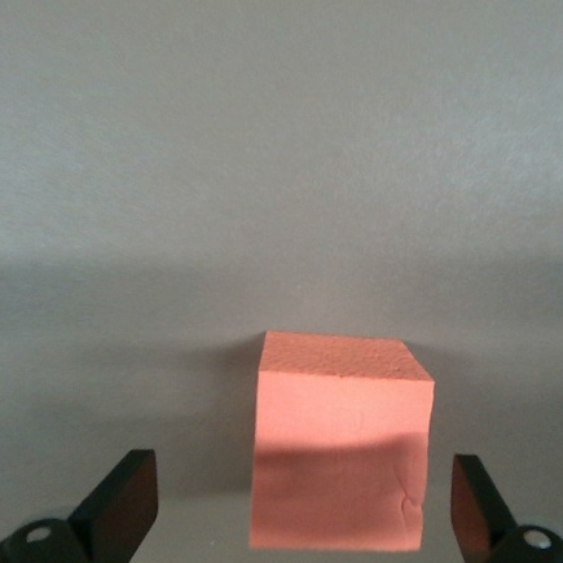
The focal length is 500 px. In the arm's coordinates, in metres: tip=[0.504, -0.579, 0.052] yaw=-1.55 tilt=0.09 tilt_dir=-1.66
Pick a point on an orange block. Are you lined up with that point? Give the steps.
Orange block: at (339, 441)
Where the gripper would land: (305, 482)
Gap right in the image ≈ 0.011 m
Gap up in the image ≈ 0.015 m
Image right, in the arm's axes = (cos(yaw), sin(yaw)) = (cos(-1.55), sin(-1.55)) = (0.021, -1.000)
Image up, in the arm's axes = (-sin(yaw), cos(yaw)) = (1.000, 0.021)
Move = gap right × image right + gap up × image up = 0.011 × (0.021, -1.000) + 0.015 × (1.000, 0.021) = (0.015, -0.011) m
New position = tip + move = (0.504, -0.579) + (0.015, -0.011) = (0.519, -0.590) m
Distance to move = √(0.015² + (-0.011)²) = 0.019 m
Lined up (within 0.02 m)? 0.019 < 0.02, so yes
